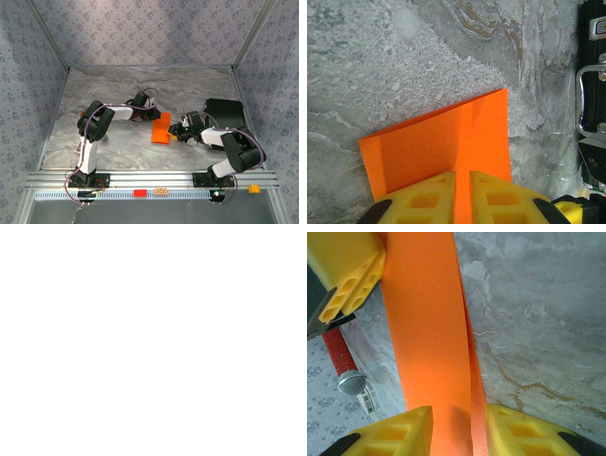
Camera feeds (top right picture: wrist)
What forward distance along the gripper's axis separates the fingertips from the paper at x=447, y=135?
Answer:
11 mm.
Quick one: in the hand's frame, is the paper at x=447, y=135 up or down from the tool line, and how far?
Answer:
21 mm up.
